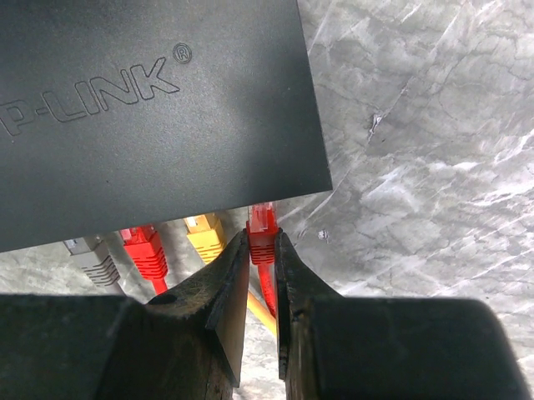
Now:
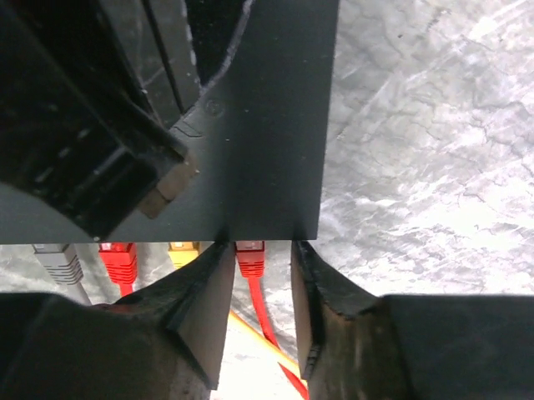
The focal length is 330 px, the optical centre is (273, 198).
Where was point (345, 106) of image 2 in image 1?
[407, 54]
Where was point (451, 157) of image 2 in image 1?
out of view
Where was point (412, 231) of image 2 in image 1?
[502, 199]
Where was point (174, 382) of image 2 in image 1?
on the gripper
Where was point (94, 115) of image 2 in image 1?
moved
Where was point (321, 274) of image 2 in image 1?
on the gripper
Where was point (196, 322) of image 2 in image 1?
on the gripper
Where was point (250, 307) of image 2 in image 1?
hidden
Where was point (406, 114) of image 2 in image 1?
[482, 53]
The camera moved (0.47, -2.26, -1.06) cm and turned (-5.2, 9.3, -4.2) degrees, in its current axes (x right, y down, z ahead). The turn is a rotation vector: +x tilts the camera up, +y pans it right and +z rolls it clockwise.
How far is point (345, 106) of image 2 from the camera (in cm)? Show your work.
In image 1: (407, 54)
Lens distortion: small
Without the rotation = (407, 54) rotated by (5.2, -9.3, 4.2) degrees = (363, 34)
Shift in y = 34 - 106 = -72 px
Pixels from centre = 34 - 198 = -164 px
Depth = (focal length × move down - pixels from centre × move ahead) / shift = (330 × (-2.26) - (-164) × (-1.06)) / (-72) = (-745.8 - 173.84) / (-72) = -919.64 / (-72) = 12.8 cm
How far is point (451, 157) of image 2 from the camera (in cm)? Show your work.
In image 1: out of view, so can't triangulate
Depth ≈ 13.9 cm
